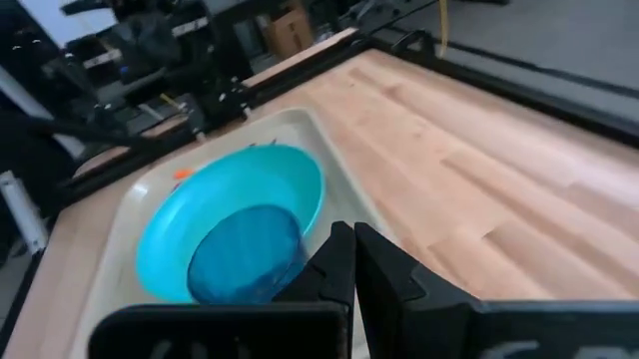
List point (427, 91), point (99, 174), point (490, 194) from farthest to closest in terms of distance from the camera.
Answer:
point (99, 174)
point (427, 91)
point (490, 194)

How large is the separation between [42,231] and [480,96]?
2.348ft

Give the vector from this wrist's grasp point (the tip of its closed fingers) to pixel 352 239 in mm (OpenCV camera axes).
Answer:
(-2, -2, -20)

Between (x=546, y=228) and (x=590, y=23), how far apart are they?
2.632m

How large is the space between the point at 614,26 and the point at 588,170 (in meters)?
2.479

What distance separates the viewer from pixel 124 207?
0.535 metres

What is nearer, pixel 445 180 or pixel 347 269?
pixel 347 269

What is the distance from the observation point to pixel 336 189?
41.4 centimetres

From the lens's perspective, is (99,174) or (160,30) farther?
(99,174)

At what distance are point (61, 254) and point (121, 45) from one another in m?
0.347

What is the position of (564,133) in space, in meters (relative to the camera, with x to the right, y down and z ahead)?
(0.279, -0.056, 0.373)

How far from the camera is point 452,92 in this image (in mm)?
504

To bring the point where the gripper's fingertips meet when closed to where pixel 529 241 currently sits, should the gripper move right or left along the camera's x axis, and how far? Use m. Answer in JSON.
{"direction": "right", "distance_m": 0.177}

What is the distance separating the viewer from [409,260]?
77 millimetres

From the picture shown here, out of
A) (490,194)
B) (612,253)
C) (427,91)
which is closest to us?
(612,253)

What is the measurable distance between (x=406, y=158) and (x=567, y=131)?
0.602 ft

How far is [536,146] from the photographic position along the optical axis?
0.373 m

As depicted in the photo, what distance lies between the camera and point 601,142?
0.348 metres

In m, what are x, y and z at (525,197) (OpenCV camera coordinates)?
(0.205, 0.017, 0.328)

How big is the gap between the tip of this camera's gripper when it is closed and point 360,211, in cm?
25.8

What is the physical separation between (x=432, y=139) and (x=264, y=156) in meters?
0.241

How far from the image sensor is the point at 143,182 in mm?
573

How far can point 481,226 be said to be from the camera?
320mm

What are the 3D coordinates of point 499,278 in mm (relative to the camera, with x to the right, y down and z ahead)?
(152, 84, 279)

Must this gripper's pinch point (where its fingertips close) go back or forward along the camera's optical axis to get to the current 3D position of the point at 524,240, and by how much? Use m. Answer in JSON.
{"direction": "forward", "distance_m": 0.187}

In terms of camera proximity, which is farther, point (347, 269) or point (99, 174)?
point (99, 174)

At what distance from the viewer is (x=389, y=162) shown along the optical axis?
1.421 ft
